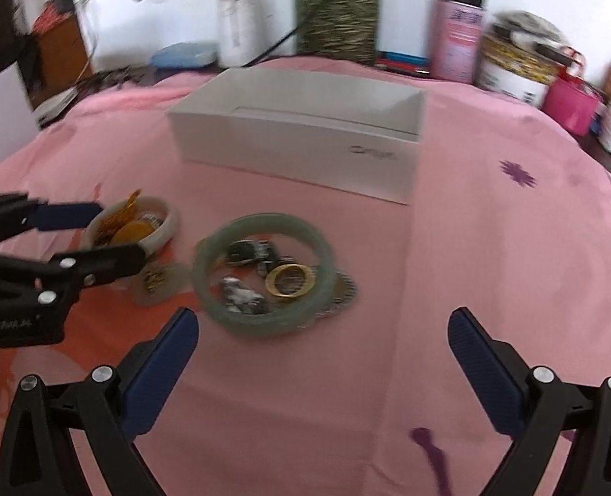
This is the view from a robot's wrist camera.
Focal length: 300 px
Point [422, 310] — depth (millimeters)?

141 millimeters

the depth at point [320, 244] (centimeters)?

15.0 centimeters

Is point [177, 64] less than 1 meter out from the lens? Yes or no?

yes

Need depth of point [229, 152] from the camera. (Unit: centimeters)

20.6 centimeters

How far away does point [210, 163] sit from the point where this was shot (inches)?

8.8 inches

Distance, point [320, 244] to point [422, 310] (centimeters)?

6.1 centimeters

